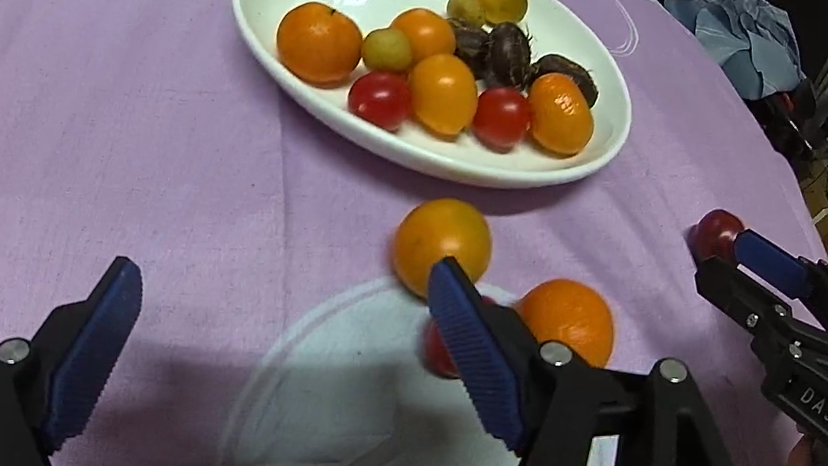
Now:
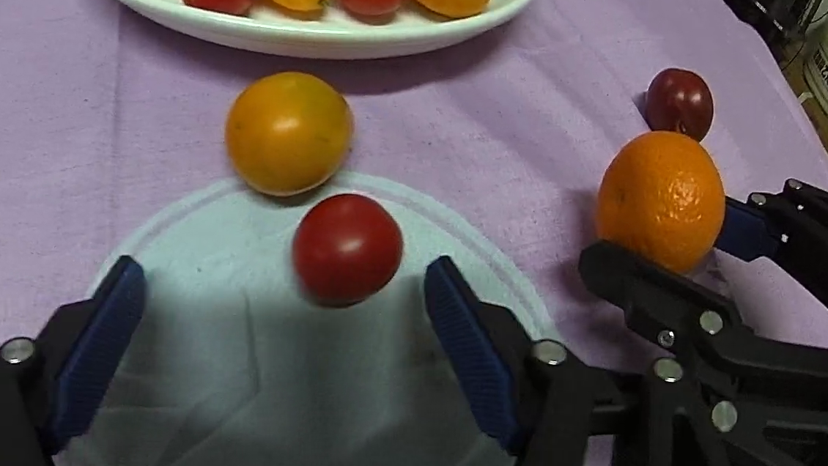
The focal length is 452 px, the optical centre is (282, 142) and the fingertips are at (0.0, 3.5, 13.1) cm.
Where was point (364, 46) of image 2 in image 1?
[494, 178]
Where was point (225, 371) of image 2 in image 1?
[374, 436]
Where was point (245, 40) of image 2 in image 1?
[399, 156]
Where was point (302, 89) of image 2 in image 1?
[461, 216]
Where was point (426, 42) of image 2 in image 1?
[542, 179]
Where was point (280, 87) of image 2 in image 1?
[444, 211]
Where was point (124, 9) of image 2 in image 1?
[285, 100]
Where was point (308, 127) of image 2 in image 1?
[467, 249]
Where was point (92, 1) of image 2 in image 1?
[247, 81]
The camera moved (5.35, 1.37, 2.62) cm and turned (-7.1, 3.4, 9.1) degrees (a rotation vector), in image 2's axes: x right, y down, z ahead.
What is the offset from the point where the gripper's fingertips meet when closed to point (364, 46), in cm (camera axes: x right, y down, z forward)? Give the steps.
In image 1: (494, 178)
Lens distortion: too large to triangulate
Depth ≈ 14.7 cm
Right of the camera = (x - centre x) · depth / focal length = (364 - 282) · 14.7 / 452 = 2.7 cm
Down from the camera = (y - centre y) · depth / focal length = (46 - 142) · 14.7 / 452 = -3.1 cm
Offset = (right, down, depth) - fingertips = (2.7, -3.1, 14.7) - (0.0, 3.5, 13.1) = (2.7, -6.6, 1.6) cm
Between the fingers? no
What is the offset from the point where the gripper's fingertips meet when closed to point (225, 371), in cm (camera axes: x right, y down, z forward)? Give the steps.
In image 1: (374, 436)
Lens distortion: too large to triangulate
Depth ≈ 11.3 cm
Right of the camera ≈ -1.6 cm
Down from the camera ≈ 6.3 cm
Offset = (right, down, depth) - fingertips = (-1.6, 6.3, 11.3) - (0.0, 3.5, 13.1) = (-1.6, 2.8, -1.8) cm
Between the fingers? no
